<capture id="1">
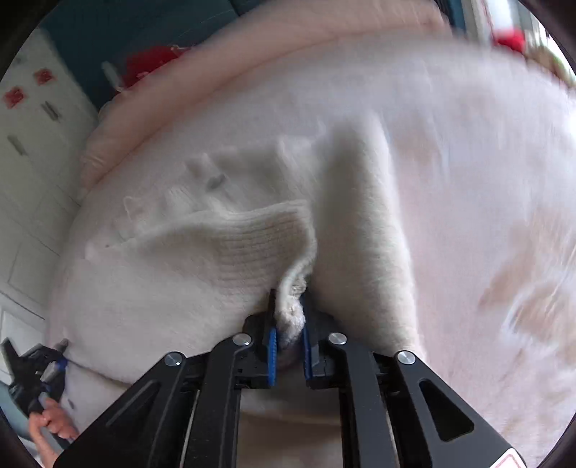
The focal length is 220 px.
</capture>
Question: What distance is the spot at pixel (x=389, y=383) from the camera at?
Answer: 6.4 centimetres.

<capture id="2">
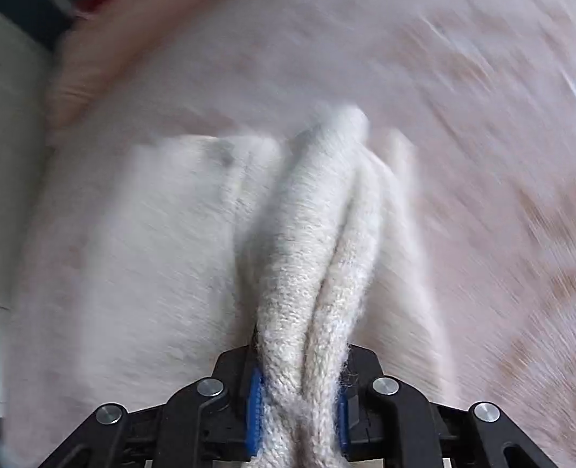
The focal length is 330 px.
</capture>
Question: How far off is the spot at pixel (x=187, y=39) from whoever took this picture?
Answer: 57.1 centimetres.

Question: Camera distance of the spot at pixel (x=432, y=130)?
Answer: 19.4 centimetres.

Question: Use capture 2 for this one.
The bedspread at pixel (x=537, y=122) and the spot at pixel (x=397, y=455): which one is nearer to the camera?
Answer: The spot at pixel (x=397, y=455).

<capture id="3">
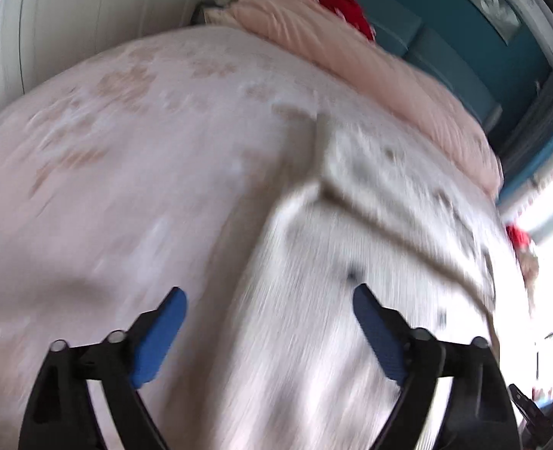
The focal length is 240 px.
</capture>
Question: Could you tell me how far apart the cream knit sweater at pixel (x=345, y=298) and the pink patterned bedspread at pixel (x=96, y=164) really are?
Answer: 24.3 centimetres.

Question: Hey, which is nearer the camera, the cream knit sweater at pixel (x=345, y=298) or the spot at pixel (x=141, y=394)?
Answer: The spot at pixel (x=141, y=394).

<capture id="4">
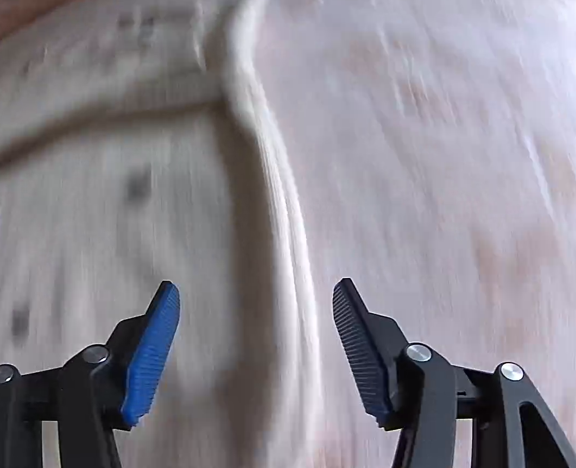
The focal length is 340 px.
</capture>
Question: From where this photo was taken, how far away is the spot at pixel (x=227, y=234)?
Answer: 21.8 centimetres.

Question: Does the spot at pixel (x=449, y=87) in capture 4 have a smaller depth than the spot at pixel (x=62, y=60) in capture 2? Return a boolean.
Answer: True

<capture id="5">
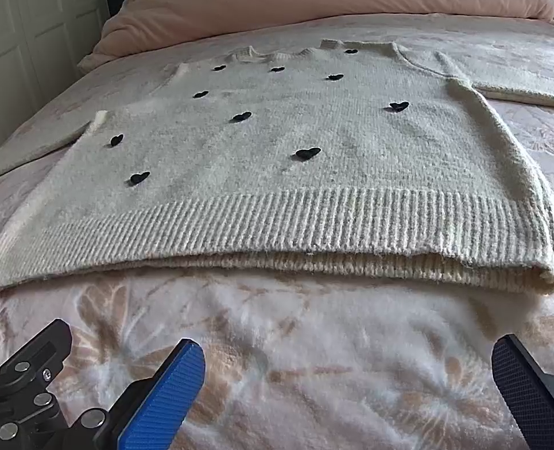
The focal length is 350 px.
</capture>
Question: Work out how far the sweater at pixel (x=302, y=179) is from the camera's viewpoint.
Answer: 27.5 centimetres.

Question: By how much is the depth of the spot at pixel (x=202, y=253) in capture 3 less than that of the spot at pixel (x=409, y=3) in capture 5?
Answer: 78.7 centimetres.

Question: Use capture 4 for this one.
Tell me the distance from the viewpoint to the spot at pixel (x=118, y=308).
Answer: 19.6 centimetres.

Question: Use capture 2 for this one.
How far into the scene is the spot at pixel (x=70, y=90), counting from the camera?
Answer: 83.1 centimetres.

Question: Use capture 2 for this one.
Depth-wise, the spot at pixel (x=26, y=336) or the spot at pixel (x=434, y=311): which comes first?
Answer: The spot at pixel (x=434, y=311).

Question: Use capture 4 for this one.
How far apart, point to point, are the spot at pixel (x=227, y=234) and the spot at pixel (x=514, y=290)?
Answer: 19.4 centimetres.

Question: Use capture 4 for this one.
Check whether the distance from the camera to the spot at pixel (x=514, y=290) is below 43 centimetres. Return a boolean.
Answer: True

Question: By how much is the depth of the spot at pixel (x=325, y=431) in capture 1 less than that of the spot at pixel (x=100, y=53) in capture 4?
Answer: 30.1 centimetres.

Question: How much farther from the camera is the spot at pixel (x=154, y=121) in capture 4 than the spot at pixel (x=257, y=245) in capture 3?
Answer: 9.7 centimetres.

